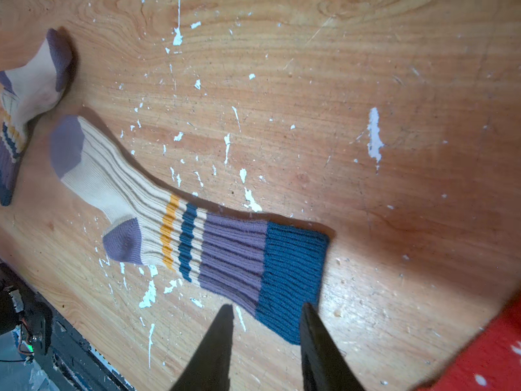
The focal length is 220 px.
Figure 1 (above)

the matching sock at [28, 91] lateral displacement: 322 mm left
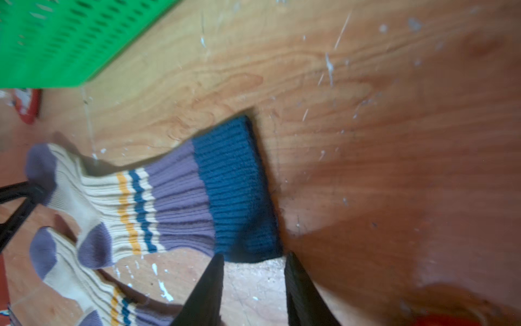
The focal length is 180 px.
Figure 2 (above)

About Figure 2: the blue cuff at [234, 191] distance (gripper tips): 37 mm
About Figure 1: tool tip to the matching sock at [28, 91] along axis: 251 mm
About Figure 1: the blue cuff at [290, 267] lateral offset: 15 mm right
